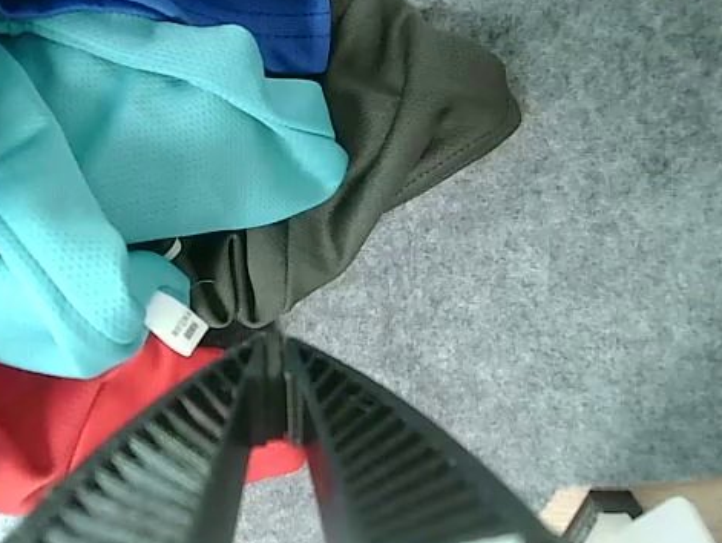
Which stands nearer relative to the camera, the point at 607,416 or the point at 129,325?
the point at 129,325

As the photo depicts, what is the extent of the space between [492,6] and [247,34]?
94 millimetres

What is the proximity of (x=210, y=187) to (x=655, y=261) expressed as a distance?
144 mm

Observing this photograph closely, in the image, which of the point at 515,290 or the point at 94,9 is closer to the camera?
the point at 94,9

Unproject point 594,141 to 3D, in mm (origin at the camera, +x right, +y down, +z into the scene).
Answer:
(73, -41, 221)

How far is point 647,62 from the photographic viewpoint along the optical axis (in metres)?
0.21

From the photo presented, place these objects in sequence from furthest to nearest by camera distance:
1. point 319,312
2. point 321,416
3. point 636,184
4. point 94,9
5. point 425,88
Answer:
point 319,312 → point 636,184 → point 425,88 → point 94,9 → point 321,416

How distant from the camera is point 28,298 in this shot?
0.424 feet

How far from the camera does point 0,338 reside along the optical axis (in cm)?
13.6

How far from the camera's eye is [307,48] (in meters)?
0.19

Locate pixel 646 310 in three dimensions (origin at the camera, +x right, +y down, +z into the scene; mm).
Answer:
(91, 12, 229)

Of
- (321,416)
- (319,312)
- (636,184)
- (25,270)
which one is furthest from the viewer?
(319,312)

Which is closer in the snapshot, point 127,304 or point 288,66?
point 127,304

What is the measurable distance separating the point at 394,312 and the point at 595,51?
0.347 ft

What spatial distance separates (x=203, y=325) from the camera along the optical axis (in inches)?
6.49

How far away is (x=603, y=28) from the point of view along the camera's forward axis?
8.42 inches

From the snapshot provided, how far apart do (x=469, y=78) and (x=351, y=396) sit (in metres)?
0.11

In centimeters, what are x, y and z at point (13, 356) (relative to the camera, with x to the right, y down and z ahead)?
(-7.1, 1.7, 13.9)

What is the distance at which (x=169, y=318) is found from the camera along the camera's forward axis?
0.532ft

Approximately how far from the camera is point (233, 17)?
0.597 feet

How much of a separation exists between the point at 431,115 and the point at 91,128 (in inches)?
3.63

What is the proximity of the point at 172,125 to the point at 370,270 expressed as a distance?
0.10 meters

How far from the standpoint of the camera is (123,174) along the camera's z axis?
6.06 inches
